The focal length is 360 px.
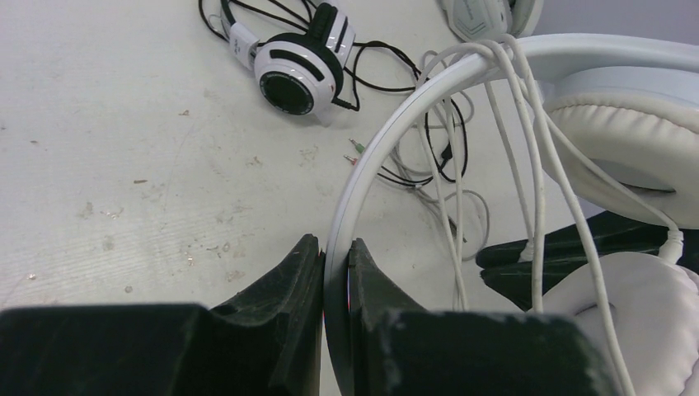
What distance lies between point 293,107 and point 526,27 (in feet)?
1.43

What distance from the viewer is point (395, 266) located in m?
0.48

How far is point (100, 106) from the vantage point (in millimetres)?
372

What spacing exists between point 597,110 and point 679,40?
64.8cm

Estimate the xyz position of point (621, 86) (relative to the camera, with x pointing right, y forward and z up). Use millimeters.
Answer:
(96, 123, 41)

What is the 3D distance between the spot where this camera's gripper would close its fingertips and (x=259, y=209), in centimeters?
28.7

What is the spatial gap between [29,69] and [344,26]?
32.7cm

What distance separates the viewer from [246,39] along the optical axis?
1.295 ft

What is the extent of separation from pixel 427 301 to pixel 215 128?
352 millimetres

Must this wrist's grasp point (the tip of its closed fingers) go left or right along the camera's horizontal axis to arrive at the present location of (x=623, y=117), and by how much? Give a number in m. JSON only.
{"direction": "right", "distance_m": 0.101}

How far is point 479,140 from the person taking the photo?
0.60 m

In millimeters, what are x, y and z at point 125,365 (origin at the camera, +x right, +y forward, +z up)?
(-20, 31, -14)

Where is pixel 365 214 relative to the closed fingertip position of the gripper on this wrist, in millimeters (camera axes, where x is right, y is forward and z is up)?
(29, 327, 0)

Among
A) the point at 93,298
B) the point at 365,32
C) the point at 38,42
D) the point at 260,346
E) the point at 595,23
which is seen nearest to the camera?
the point at 260,346

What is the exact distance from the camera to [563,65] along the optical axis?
0.443ft

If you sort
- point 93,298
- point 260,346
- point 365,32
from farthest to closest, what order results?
point 365,32 > point 93,298 > point 260,346

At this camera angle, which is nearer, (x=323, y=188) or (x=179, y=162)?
(x=179, y=162)

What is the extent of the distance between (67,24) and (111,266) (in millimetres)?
262

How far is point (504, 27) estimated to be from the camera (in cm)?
57.3

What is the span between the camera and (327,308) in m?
0.12

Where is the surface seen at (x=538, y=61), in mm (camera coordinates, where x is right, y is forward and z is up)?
(73, 134, 53)

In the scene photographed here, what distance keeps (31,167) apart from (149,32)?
0.19 m

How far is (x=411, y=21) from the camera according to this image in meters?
0.59

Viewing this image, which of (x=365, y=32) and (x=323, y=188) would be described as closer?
(x=323, y=188)

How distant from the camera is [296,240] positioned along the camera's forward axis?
430mm

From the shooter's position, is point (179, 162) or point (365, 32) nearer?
point (179, 162)

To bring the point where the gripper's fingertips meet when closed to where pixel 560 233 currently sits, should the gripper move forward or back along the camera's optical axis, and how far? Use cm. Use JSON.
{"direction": "forward", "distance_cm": 7.4}
